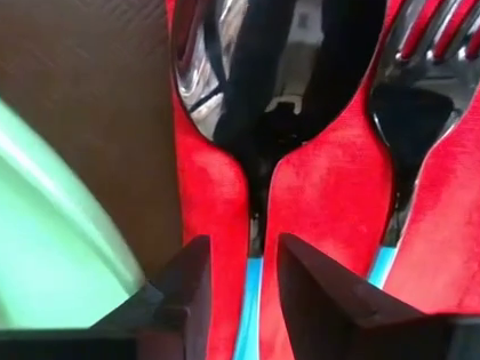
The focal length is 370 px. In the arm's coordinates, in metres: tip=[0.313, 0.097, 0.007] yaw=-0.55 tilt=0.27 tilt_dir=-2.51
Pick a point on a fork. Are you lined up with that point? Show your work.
Fork: pixel (429, 69)
Spot straight below the gripper: (242, 238)
Gap right in the picture ≈ 0.041 m
Gap up in the picture ≈ 0.051 m
Picture right, in the arm's axes = (cos(yaw), sin(yaw)) = (cos(-0.55), sin(-0.55)) = (0.853, -0.523)
Picture up, in the arm's axes = (-sin(yaw), cos(yaw)) = (0.523, 0.853)
Move = gap right * picture right + gap up * picture up = 0.041 * (0.853, -0.523) + 0.051 * (0.523, 0.853) = (0.062, 0.022) m
New position = tip + move = (0.313, 0.097) + (0.062, 0.022) = (0.375, 0.119) m
Distance to move = sqrt(0.062^2 + 0.022^2) = 0.066 m
Lined up (within 0.02 m)? 0.066 >= 0.02, so no
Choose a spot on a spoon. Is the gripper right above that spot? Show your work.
Spoon: pixel (274, 81)
Spot straight below the gripper: (242, 238)
Gap right in the picture ≈ 0.005 m
Gap up in the picture ≈ 0.048 m
Picture right, in the arm's axes = (cos(yaw), sin(yaw)) = (cos(-0.55), sin(-0.55)) = (0.853, -0.523)
Picture up, in the arm's axes = (-sin(yaw), cos(yaw)) = (0.523, 0.853)
Move = gap right * picture right + gap up * picture up = 0.005 * (0.853, -0.523) + 0.048 * (0.523, 0.853) = (0.029, 0.038) m
New position = tip + move = (0.313, 0.097) + (0.029, 0.038) = (0.342, 0.135) m
Distance to move = sqrt(0.029^2 + 0.038^2) = 0.048 m
Lined up (within 0.02 m)? 0.048 >= 0.02, so no
